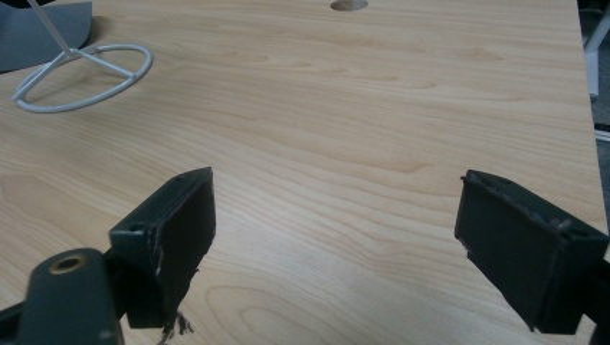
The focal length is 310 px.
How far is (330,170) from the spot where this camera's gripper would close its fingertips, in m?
0.09

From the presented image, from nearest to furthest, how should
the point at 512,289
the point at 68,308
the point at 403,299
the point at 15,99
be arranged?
1. the point at 68,308
2. the point at 512,289
3. the point at 403,299
4. the point at 15,99

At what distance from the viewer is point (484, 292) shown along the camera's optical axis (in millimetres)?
142

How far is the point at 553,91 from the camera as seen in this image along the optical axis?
24.0cm

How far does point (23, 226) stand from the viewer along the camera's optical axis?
19.7 cm

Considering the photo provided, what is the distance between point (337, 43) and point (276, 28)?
0.304 feet

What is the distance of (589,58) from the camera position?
4.223 feet

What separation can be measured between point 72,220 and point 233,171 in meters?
0.10

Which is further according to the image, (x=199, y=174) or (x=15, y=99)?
(x=15, y=99)

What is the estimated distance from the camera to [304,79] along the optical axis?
0.944 feet

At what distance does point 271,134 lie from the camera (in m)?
0.24

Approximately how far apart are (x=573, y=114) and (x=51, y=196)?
0.37m

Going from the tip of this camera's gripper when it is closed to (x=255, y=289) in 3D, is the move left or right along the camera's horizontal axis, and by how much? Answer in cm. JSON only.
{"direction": "left", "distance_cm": 3.3}

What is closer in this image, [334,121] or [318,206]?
[318,206]

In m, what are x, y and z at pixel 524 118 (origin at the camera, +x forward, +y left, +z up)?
(0.221, -0.157, 0.038)

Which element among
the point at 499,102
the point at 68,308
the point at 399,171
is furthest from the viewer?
the point at 499,102

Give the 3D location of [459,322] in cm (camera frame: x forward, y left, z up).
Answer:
(13.4, -6.7, -6.5)

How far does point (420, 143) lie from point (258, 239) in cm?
12.7

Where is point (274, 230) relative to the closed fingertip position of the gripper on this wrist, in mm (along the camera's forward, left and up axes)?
(64, 26, -26)

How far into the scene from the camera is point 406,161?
0.667 feet

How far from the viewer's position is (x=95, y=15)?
49.1 cm

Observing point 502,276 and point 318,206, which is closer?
point 502,276

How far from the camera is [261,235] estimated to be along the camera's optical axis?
175 mm

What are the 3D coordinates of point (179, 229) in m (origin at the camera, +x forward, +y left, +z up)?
(0.074, 0.030, -0.014)

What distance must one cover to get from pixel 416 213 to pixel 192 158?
0.16 meters

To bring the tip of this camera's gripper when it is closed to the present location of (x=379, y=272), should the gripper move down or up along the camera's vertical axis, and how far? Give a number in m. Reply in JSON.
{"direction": "down", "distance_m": 0.043}

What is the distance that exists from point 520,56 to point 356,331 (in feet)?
0.93
